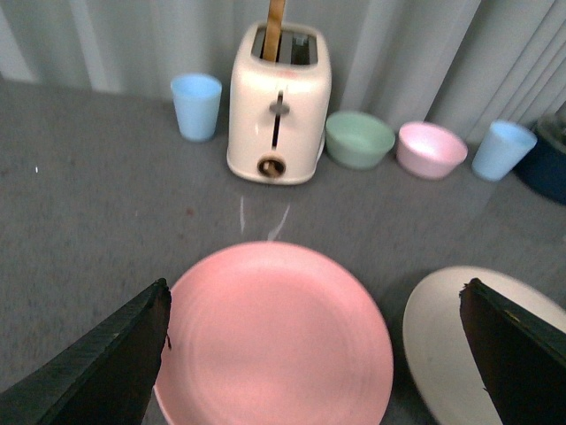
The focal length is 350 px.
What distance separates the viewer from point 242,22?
1.944 feet

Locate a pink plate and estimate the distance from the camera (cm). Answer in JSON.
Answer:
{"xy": [273, 332], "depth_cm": 36.6}

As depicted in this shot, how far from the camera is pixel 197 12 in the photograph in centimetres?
55.7

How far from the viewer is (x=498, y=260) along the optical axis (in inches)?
19.24

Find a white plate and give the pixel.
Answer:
[461,341]

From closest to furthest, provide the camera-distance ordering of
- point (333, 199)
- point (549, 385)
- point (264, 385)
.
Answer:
point (549, 385)
point (264, 385)
point (333, 199)

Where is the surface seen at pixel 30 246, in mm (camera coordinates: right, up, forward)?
(-285, -32, 396)

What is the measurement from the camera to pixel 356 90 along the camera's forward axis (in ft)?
2.13

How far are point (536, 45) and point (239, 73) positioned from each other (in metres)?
0.49

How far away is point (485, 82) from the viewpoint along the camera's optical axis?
612 mm

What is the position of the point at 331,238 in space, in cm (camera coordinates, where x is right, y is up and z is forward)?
(6.5, -2.8, 47.4)

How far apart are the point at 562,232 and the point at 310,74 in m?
0.47

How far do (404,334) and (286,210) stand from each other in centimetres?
22.7

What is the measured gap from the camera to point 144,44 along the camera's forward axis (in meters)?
0.62

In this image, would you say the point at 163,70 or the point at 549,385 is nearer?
the point at 549,385

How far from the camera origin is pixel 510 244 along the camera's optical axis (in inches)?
20.37

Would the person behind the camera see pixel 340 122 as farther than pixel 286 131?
Yes

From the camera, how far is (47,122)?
56.4 centimetres

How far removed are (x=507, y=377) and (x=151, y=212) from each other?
1.444 feet
